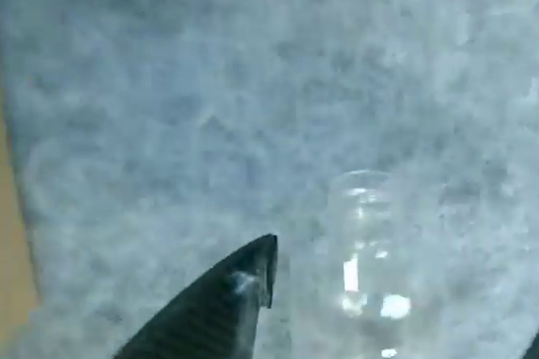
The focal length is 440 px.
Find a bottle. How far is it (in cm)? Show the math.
Pixel: (367, 320)
Edge pixels: (292, 290), (437, 285)
Apparent span = sqrt((437 - 292)**2 + (290 - 285)**2) = 145 px
Physical span ~ 4.5 cm
Distance = focal length * physical span / apparent span = 440 * 4.5 / 145 = 13.7 cm
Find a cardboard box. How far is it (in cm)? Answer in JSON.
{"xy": [17, 297], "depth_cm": 12.7}
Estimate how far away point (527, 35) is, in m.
0.114
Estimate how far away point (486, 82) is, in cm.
11.8
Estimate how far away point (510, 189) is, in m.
0.128
